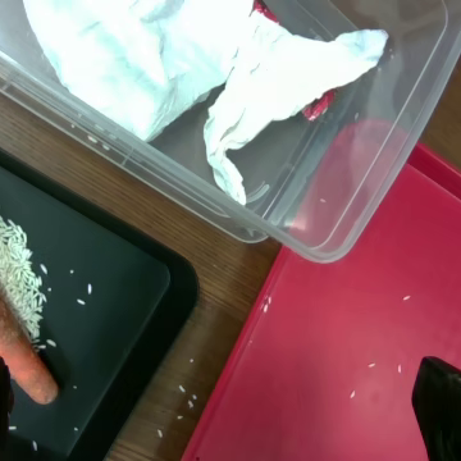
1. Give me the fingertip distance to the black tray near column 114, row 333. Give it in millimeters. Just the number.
208
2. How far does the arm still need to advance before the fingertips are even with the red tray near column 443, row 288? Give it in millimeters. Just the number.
242
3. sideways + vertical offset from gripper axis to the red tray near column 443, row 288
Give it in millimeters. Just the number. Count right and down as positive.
205, 138
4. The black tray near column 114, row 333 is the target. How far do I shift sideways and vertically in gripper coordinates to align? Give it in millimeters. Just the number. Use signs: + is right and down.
-70, 118
